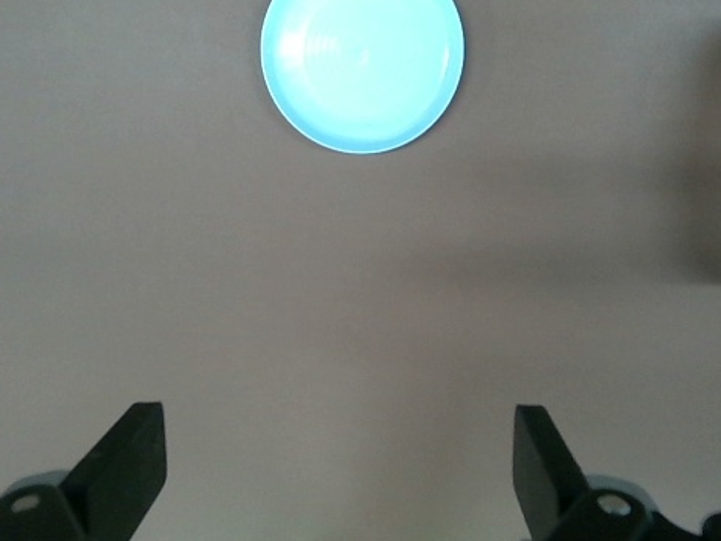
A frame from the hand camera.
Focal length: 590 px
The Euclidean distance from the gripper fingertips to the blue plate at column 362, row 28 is 0.448 m.
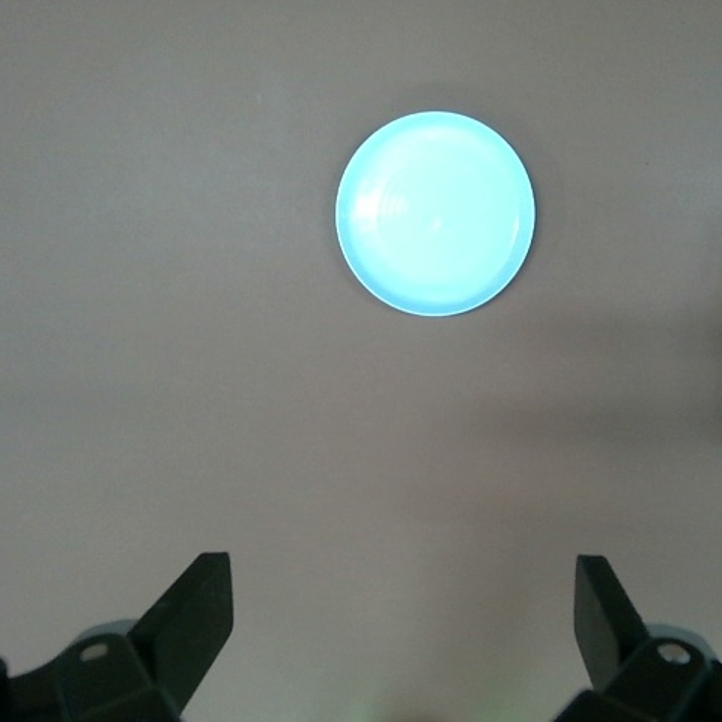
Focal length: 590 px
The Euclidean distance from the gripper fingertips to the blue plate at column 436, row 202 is 0.445 m.
